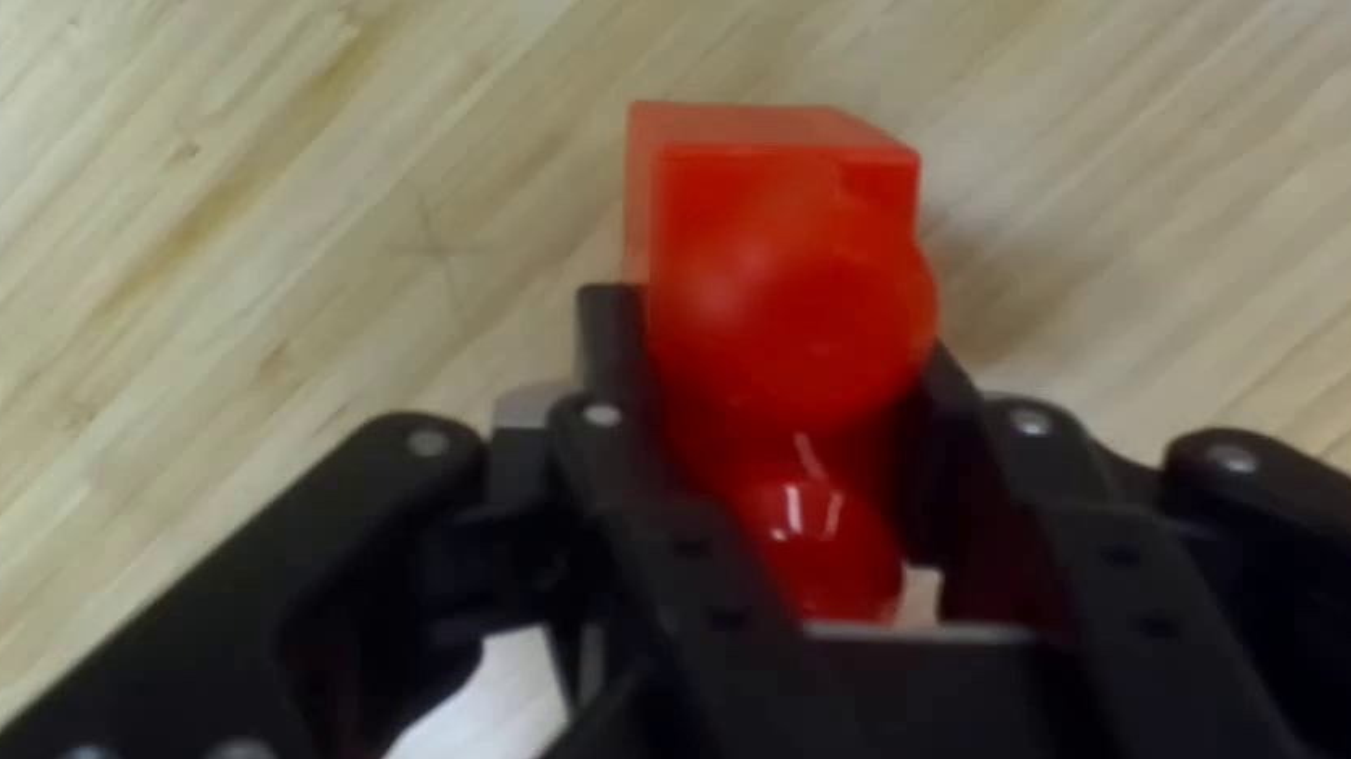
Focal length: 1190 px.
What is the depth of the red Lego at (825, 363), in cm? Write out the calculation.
Physical size ~ 3.2 cm
Endpoints: (649, 359), (921, 366)
Apparent size = sqrt((921 - 649)**2 + (366 - 359)**2) = 272 px
Depth = focal length * physical size / apparent size = 1190 * 3.2 / 272 = 14.0 cm
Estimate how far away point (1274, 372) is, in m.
0.187
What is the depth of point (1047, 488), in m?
0.113
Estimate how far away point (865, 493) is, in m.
0.140
